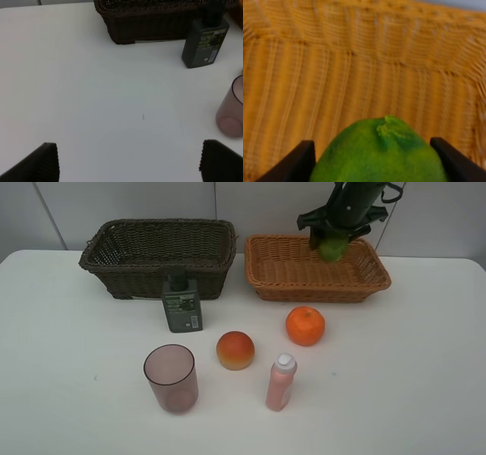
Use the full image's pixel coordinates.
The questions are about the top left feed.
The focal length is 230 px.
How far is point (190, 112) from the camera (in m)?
0.443
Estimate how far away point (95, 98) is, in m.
0.463
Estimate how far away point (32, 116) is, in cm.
43.6
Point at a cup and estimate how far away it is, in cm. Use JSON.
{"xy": [231, 114], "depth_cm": 36.0}
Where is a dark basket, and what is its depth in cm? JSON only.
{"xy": [152, 22], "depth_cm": 50.5}
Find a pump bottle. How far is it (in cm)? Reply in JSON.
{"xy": [205, 46], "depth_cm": 46.1}
